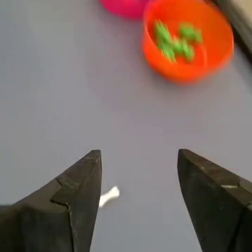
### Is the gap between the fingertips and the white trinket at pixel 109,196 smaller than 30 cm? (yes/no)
yes

